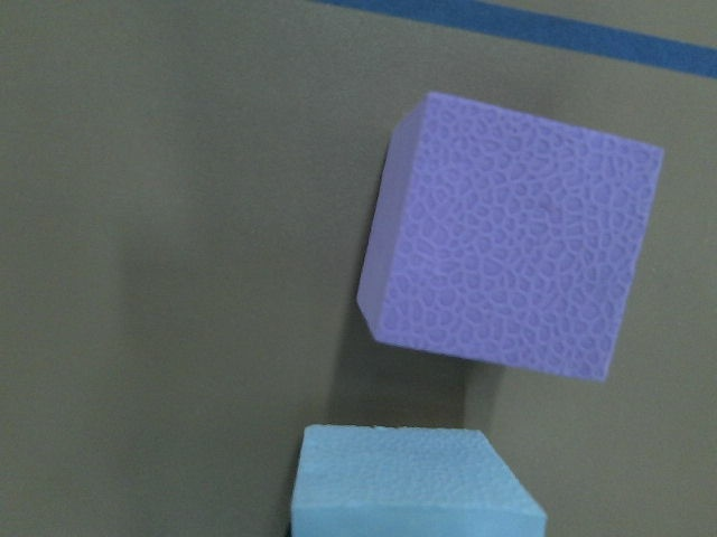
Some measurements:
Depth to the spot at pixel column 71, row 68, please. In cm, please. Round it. It's roughly 17 centimetres from the lens.
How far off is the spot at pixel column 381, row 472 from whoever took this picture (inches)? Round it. It's about 5 inches away.
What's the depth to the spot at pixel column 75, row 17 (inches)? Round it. Roughly 6 inches from the viewpoint.
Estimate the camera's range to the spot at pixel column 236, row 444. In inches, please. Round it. Somewhere near 7 inches.
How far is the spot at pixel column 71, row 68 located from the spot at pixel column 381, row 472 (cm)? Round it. Roughly 16 centimetres.
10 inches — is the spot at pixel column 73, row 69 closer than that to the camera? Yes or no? Yes
